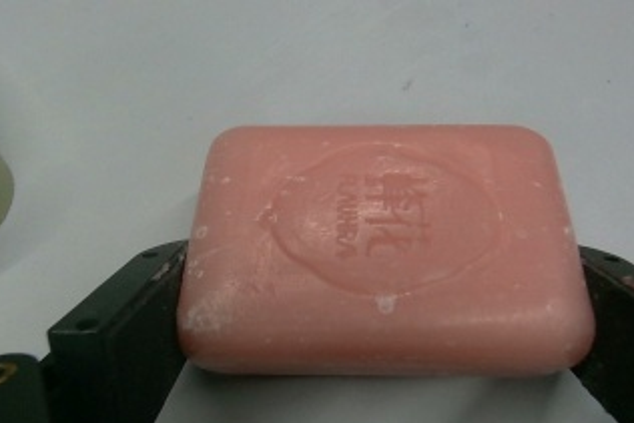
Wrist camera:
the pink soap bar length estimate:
69 mm
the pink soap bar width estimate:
48 mm
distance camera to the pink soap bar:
74 mm
